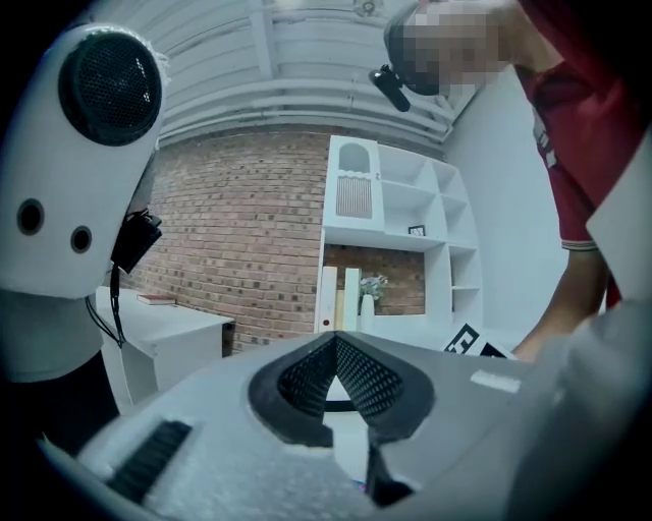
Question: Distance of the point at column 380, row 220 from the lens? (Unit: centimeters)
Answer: It's 74.1 centimetres away.

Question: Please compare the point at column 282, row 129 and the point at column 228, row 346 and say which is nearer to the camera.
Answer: The point at column 228, row 346.

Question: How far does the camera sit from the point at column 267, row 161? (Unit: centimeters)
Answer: 115.4 centimetres or so.

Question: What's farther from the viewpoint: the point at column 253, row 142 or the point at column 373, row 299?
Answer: The point at column 253, row 142, it's more distant.

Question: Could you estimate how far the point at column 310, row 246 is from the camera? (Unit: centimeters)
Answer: Approximately 102.8 centimetres.

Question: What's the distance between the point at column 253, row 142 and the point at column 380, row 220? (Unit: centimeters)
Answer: Straight line: 144.3 centimetres.

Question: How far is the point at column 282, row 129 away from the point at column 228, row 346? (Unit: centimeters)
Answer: My estimate is 196.2 centimetres.

